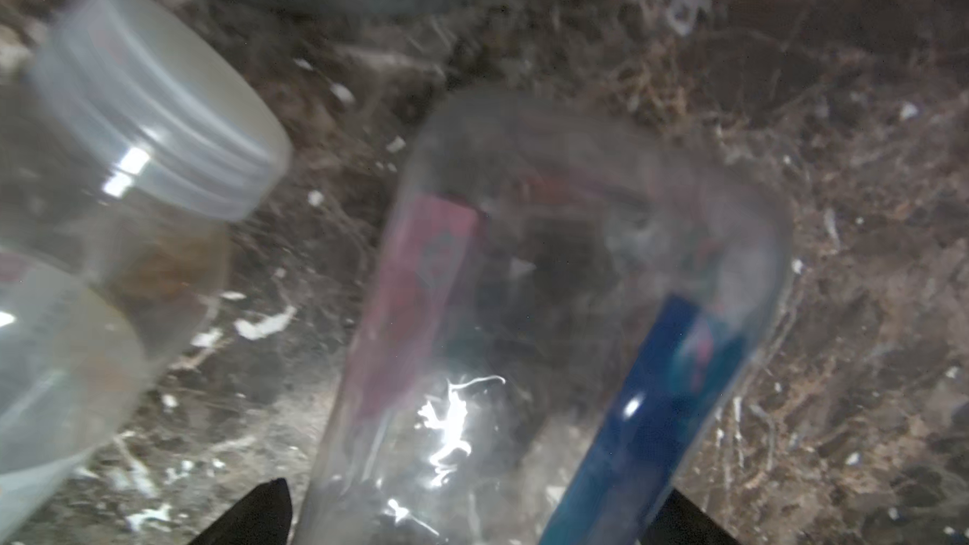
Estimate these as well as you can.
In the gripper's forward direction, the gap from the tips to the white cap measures 0.008 metres.
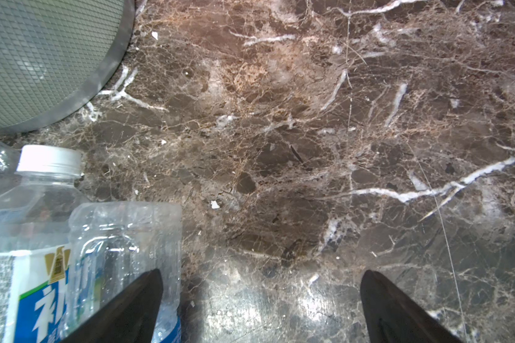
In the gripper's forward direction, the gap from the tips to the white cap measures 0.062 metres.
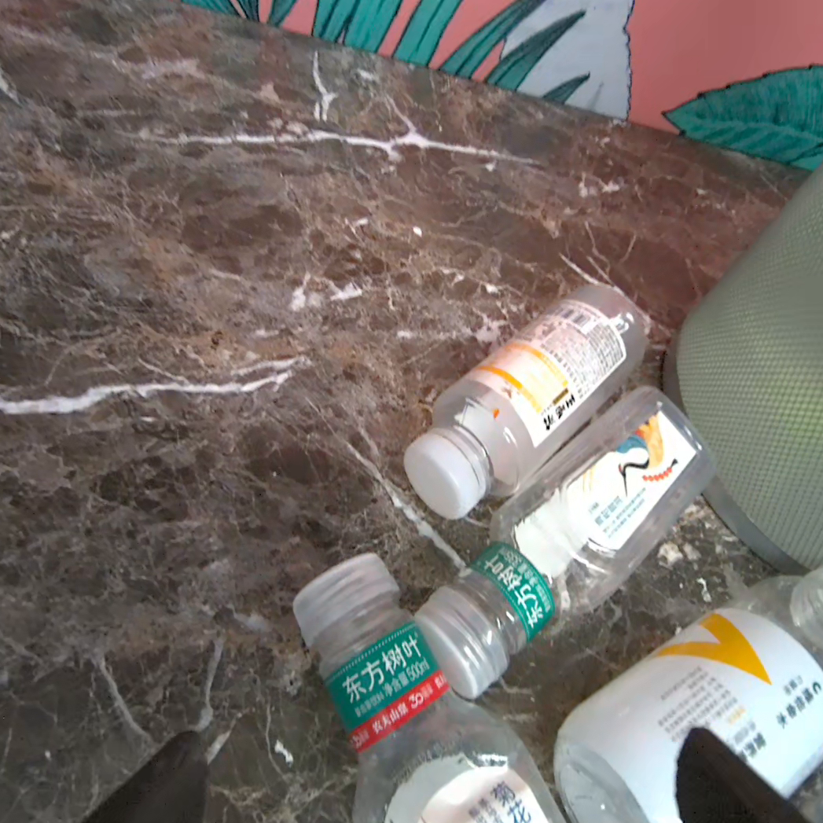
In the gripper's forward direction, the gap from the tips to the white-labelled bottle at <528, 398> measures 0.169 metres.
